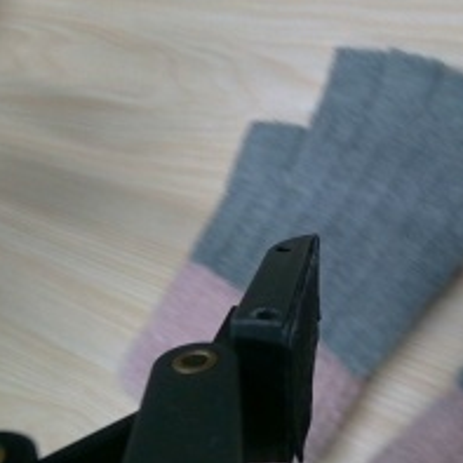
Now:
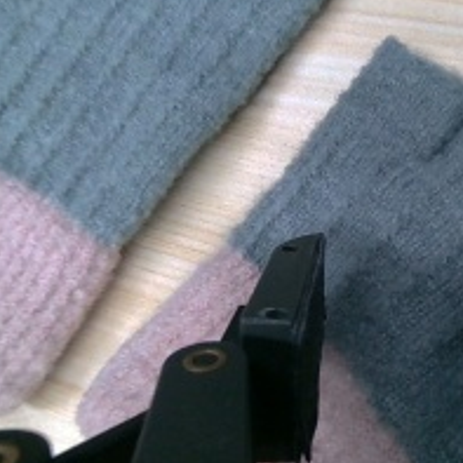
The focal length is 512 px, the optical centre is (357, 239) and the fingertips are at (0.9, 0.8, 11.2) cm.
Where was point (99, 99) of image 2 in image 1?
[348, 256]
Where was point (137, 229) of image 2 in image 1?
[380, 364]
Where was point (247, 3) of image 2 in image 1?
out of view
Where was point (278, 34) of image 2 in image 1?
out of view
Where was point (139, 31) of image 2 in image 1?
[379, 201]
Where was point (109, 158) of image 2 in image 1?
[358, 305]
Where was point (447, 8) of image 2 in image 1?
out of view
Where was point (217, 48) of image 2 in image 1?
[442, 218]
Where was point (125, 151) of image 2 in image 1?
[371, 301]
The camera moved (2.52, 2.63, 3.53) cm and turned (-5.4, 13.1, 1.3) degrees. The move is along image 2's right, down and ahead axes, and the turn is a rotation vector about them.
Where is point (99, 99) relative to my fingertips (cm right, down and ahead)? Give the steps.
Same point in image 1: (348, 256)
Lens distortion: small
Corrected for the turn = (348, 256) rotated by (5.4, -13.1, -1.3) degrees = (228, 209)
Parallax in x = 228 − 99 = 129 px
Pixels from centre = 228 − 357 = -129 px
Depth = (focal length × move right − pixels from centre × move ahead) ÷ parallax = (512 × 2.52 − (-129) × 3.53) ÷ 129 = (1290.24 − (-455.37)) ÷ 129 = 1745.61 ÷ 129 = 13.5 cm
Right of the camera = (x − centre x) × depth ÷ focal length = (99 − 357) × 13.5 ÷ 512 = -6.8 cm
Down from the camera = (y − centre y) × depth ÷ focal length = (99 − 239) × 13.5 ÷ 512 = -3.7 cm
Offset = (right, down, depth) − fingertips = (-6.8, -3.7, 13.5) − (0.9, 0.8, 11.2) = (-7.7, -4.5, 2.3) cm
Between the fingers? no
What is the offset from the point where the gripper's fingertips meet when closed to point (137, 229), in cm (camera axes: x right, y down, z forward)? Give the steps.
Same point in image 1: (380, 364)
Lens distortion: small
Corrected for the turn = (380, 364) rotated by (5.4, -13.1, -1.3) degrees = (265, 316)
Parallax in x = 265 − 137 = 128 px
Pixels from centre = 265 − 357 = -92 px
Depth = (focal length × move right − pixels from centre × move ahead) ÷ parallax = (512 × 2.52 − (-92) × 3.53) ÷ 128 = (1290.24 − (-324.76)) ÷ 128 = 1615 ÷ 128 = 12.6 cm
Right of the camera = (x − centre x) × depth ÷ focal length = (137 − 357) × 12.6 ÷ 512 = -5.4 cm
Down from the camera = (y − centre y) × depth ÷ focal length = (229 − 239) × 12.6 ÷ 512 = -0.2 cm
Offset = (right, down, depth) − fingertips = (-5.4, -0.2, 12.6) − (0.9, 0.8, 11.2) = (-6.3, -1.0, 1.4) cm
Between the fingers? no
